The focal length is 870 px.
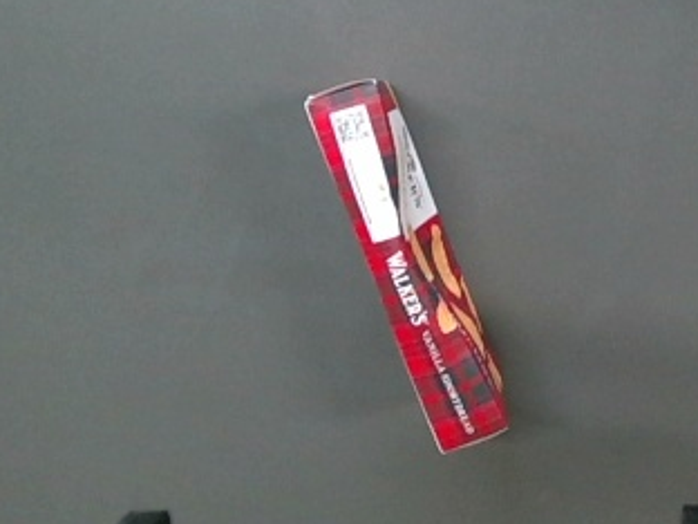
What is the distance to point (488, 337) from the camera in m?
0.580

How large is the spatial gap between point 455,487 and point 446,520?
2.6 cm

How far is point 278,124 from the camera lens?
22.56 inches

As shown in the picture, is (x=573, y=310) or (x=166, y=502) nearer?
(x=573, y=310)

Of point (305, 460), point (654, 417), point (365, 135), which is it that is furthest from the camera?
point (305, 460)

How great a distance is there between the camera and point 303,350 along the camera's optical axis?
1.967 feet

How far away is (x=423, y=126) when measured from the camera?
1.838 feet

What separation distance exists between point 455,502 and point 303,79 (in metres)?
0.306

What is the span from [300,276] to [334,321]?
37 millimetres

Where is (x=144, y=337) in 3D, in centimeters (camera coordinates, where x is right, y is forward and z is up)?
(-13.5, 61.2, -5.0)

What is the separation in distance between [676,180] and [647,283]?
7.1cm

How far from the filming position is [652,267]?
1.826 ft

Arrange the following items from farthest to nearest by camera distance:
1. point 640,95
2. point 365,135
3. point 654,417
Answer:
point 654,417 → point 640,95 → point 365,135

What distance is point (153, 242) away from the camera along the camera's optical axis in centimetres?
59.9

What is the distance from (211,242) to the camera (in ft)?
1.948

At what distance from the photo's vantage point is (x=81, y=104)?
58.8 centimetres

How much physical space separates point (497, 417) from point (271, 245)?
0.193 meters

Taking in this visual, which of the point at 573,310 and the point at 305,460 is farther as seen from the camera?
the point at 305,460

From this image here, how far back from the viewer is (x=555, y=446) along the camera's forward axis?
588 millimetres

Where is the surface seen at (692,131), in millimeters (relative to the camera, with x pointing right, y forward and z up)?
(223, 536, 85)

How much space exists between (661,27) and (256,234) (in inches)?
11.63

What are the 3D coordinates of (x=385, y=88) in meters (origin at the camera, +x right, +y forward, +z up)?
(0.022, 0.505, 0.101)

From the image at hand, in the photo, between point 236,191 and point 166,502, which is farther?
point 166,502
